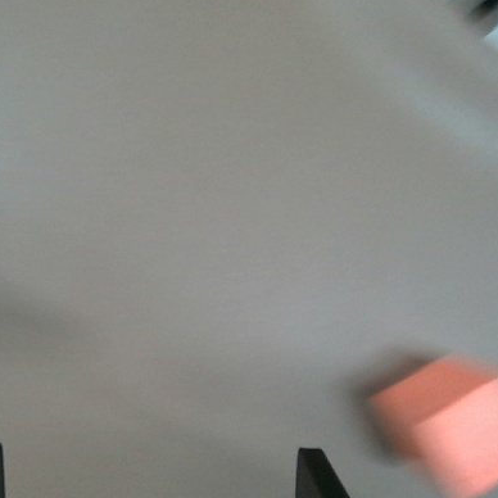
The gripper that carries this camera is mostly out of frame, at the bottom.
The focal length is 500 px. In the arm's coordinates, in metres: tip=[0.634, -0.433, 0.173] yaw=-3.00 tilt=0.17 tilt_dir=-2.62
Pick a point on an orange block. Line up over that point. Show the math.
Orange block: at (462, 416)
Where the gripper would land: (127, 374)
Error right in the picture ≈ 0.204 m
Error up in the picture ≈ -0.026 m
Picture right, in the arm's axes = (cos(yaw), sin(yaw)) = (cos(-3.00), sin(-3.00)) = (-0.990, -0.141)
Picture up, in the arm's axes = (-sin(yaw), cos(yaw)) = (0.141, -0.990)
Move = error right × picture right + error up × picture up = 0.204 × (-0.990, -0.141) + (-0.026) × (0.141, -0.990) = (-0.206, -0.003) m
Target = tip + move = (0.634, -0.433) + (-0.206, -0.003) = (0.428, -0.436) m
Length of the move = √((-0.206)² + (-0.003)²) = 0.206 m
Lined up before moving (within 0.02 m)? 0.206 ≥ 0.02, so no
